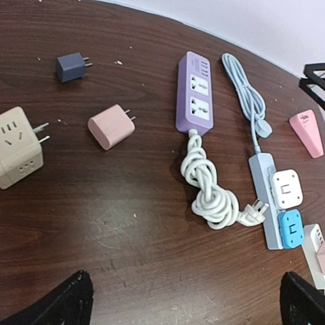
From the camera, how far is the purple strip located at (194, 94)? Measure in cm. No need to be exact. 35 centimeters
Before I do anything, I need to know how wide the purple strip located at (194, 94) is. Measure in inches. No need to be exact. 2 inches
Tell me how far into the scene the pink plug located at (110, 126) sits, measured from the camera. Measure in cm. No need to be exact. 26 centimeters
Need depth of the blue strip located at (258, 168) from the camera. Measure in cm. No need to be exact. 38 centimeters
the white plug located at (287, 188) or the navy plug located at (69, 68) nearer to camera the navy plug
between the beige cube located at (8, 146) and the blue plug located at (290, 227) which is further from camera the blue plug
